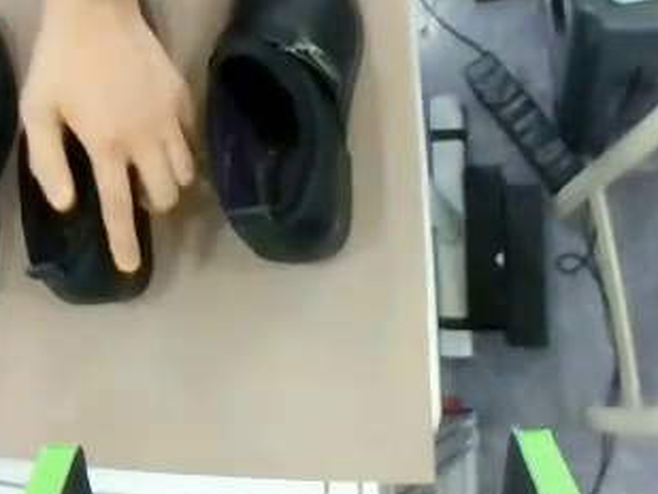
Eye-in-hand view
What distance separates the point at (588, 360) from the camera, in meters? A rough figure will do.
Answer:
~1.33 m.
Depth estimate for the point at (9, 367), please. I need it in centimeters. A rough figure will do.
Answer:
~60 cm.
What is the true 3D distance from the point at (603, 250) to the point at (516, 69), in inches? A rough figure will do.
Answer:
~17 in.
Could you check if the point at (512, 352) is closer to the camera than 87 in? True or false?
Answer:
True.
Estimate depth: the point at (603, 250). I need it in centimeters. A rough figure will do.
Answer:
~117 cm.
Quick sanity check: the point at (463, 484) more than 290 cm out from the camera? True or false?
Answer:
False.
